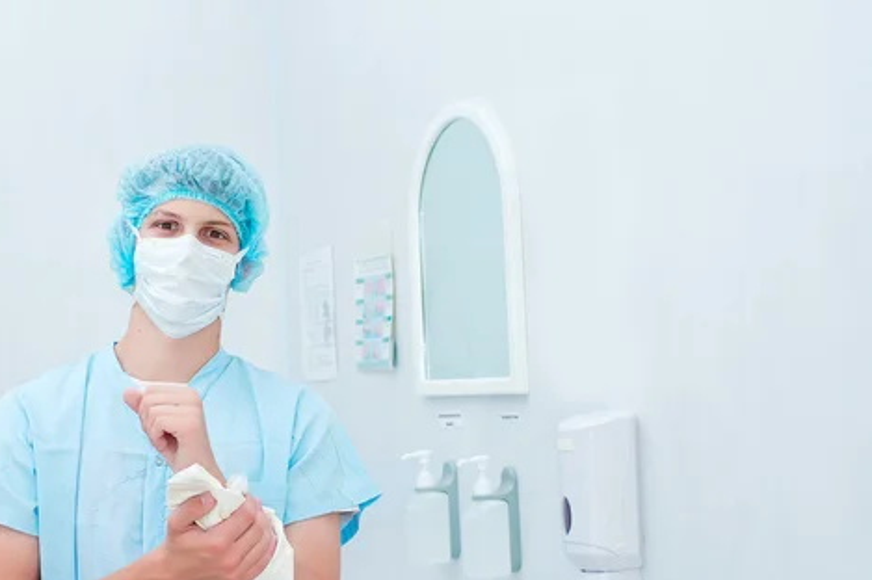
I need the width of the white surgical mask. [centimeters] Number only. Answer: 16
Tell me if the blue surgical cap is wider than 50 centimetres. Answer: no
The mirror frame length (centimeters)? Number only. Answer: 55
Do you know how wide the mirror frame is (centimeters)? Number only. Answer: 20
